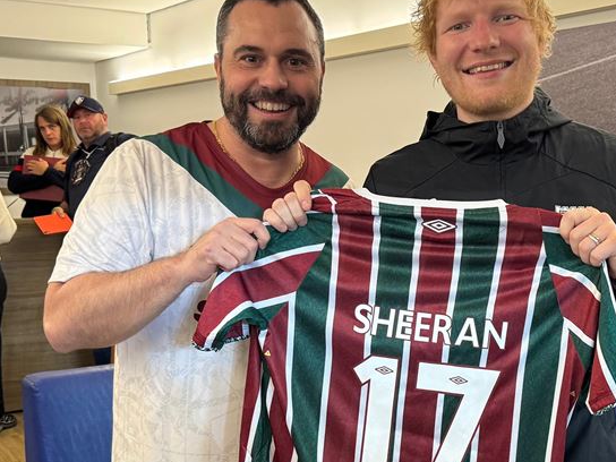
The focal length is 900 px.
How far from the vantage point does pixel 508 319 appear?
1.31 metres

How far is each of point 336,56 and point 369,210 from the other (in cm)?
428

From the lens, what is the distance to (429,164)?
148cm

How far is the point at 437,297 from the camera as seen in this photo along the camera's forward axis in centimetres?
136

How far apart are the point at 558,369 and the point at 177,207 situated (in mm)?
662

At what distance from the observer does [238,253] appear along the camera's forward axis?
1324 mm

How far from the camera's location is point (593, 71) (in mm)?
3786

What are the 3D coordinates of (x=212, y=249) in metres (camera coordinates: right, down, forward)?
(-0.13, 0.03, 1.33)

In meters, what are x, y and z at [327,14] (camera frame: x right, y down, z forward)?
(0.14, -1.33, 5.77)

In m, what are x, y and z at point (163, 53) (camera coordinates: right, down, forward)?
(-1.18, -1.47, 7.97)

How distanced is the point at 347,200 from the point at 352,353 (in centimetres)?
24

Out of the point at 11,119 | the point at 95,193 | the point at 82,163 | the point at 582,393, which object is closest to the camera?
the point at 582,393

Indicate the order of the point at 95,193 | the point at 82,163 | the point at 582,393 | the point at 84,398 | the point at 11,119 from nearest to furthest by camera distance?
the point at 582,393, the point at 95,193, the point at 84,398, the point at 82,163, the point at 11,119

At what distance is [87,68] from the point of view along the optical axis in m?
9.18

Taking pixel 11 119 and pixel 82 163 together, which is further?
pixel 11 119

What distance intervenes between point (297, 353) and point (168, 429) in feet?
0.85

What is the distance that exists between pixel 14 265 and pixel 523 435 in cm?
471

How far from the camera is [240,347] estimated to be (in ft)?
4.93

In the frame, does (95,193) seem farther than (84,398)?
No

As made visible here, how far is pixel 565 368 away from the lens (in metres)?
1.27

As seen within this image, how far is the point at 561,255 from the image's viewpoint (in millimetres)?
1281

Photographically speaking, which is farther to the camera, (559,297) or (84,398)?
(84,398)

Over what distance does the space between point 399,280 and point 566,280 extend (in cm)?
26
